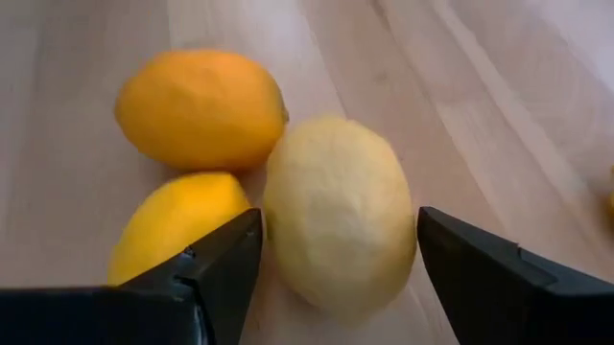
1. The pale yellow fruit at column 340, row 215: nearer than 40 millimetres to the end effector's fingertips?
Yep.
